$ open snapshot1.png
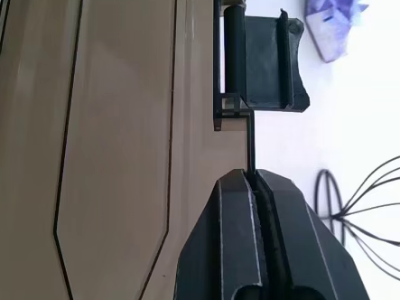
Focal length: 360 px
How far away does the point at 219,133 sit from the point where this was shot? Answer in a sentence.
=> It's 11.8 centimetres away.
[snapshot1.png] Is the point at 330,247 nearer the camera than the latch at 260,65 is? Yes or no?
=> Yes
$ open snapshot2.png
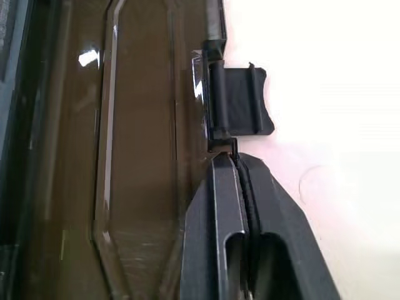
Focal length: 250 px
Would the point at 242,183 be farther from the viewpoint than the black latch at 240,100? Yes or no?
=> No
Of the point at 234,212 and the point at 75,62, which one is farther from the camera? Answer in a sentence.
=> The point at 75,62 sits farther back.
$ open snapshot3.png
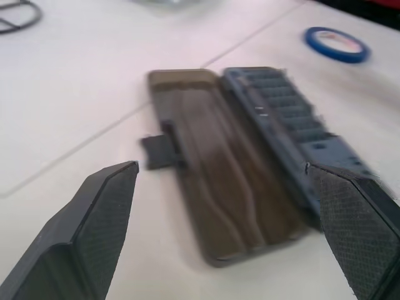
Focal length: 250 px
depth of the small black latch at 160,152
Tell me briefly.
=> 20.4 centimetres.
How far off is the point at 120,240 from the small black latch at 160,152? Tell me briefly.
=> ~12.6 centimetres
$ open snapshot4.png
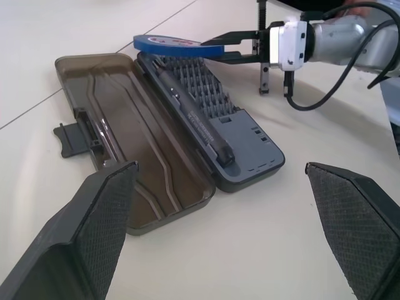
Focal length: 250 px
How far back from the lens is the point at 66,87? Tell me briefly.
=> Approximately 24.0 centimetres.
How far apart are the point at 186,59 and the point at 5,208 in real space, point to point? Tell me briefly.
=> 23.1 centimetres
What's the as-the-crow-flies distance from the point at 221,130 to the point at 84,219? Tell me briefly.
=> Approximately 19.8 centimetres.
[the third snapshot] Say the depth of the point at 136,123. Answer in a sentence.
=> The point at 136,123 sits about 22.9 centimetres away.
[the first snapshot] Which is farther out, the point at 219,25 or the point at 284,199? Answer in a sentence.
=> The point at 219,25 lies farther out.
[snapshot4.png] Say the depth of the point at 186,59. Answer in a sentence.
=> It's about 29.7 centimetres away.
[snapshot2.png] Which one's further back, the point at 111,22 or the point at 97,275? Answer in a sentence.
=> The farther one is the point at 111,22.
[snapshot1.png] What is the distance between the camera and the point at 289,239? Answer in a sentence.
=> I'd estimate 6.4 centimetres.
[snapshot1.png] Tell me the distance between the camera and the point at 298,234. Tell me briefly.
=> Somewhere near 6.6 centimetres.
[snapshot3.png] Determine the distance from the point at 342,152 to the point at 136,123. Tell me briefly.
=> 18.8 centimetres
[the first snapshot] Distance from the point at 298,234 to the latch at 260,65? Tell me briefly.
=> roughly 6.4 centimetres
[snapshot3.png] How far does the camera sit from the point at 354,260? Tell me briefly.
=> Close to 7.1 centimetres.
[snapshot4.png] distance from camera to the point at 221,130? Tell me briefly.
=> 24.9 centimetres.
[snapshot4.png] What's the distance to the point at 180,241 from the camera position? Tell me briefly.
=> 18.5 centimetres or so.
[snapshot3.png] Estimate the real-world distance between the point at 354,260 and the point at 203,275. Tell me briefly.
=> Roughly 10.0 centimetres.
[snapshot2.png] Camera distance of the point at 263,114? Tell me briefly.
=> 10.7 centimetres, roughly.
